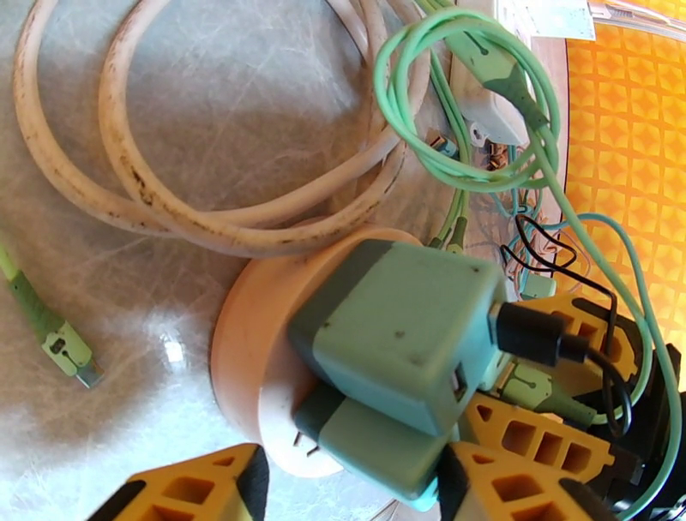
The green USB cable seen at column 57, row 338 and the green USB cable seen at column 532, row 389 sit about 14.7 centimeters from each other.
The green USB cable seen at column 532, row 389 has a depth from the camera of 11.1 centimeters.
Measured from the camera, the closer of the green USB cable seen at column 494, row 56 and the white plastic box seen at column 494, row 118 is the green USB cable.
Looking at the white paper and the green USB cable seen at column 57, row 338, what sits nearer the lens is the green USB cable.
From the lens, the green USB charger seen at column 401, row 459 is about 8.1 centimeters away.
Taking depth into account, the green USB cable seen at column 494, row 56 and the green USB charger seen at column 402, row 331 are 8.5 centimeters apart.
